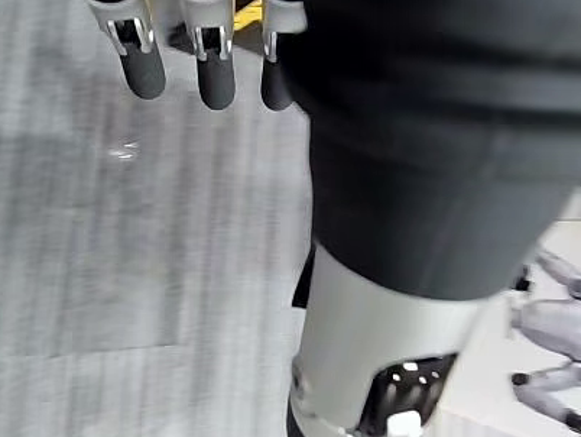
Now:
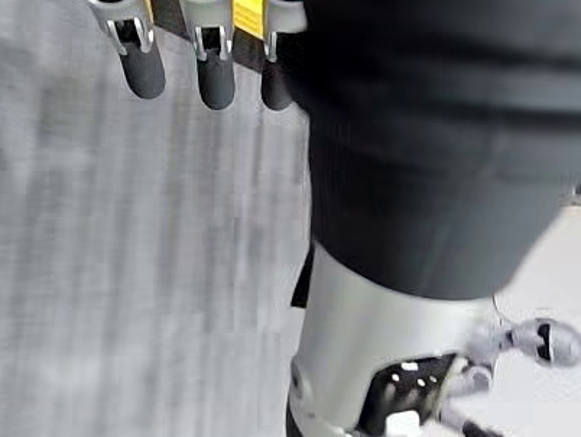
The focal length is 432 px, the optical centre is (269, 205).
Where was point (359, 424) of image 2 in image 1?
on the gripper
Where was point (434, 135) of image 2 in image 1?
on the gripper
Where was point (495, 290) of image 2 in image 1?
on the gripper
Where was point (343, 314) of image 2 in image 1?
on the gripper
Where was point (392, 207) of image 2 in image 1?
on the gripper
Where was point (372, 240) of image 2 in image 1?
on the gripper
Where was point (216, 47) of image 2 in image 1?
on the gripper
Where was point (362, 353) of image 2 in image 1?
on the gripper
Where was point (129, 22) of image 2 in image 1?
on the gripper
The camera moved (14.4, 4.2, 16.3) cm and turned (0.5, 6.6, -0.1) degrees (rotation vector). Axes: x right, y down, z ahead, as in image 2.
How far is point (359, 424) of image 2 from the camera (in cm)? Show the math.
In image 1: it moves with the camera, so can't triangulate
Depth by eye ~ 11.8 cm
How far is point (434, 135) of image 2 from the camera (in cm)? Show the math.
In image 1: it moves with the camera, so can't triangulate
Depth by eye ~ 6.3 cm
